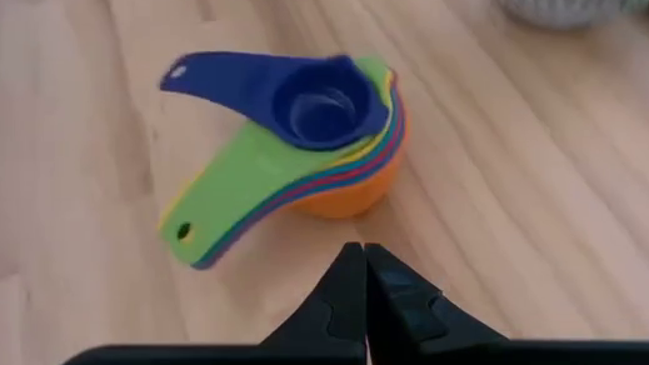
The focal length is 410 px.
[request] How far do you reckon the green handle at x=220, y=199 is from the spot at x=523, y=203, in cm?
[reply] ~18.5 centimetres
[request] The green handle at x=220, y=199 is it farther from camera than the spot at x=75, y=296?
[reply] no
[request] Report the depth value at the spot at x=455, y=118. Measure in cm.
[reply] Close to 28.7 centimetres.
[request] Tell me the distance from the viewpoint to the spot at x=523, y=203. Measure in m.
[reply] 0.254 metres, roughly.
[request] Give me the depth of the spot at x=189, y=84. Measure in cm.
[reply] About 22.6 centimetres from the camera.
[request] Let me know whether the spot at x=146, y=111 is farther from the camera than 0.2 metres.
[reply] yes
